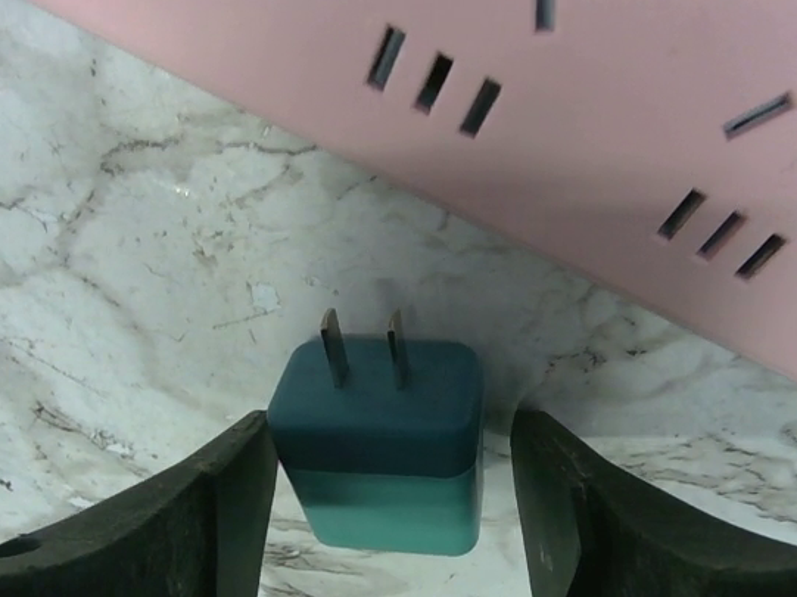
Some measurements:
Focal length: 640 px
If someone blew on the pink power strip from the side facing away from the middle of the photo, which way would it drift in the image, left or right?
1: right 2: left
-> 2
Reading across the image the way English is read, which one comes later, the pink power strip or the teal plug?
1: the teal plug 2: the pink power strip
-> 2
